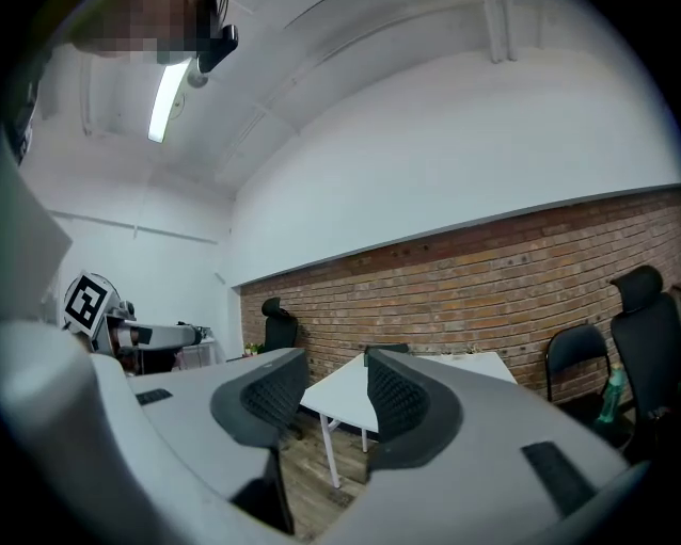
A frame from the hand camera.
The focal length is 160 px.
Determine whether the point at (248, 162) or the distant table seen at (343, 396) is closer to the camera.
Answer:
the distant table seen at (343, 396)
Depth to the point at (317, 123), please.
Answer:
4.8 feet
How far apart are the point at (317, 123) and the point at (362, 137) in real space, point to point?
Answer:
2.8 feet
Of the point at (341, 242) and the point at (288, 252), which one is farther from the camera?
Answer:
the point at (288, 252)
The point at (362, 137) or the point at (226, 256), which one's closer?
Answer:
the point at (362, 137)
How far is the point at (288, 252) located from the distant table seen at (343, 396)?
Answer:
4.0 feet
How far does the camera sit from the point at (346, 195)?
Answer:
3.6 feet
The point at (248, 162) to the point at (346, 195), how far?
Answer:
6.9 feet
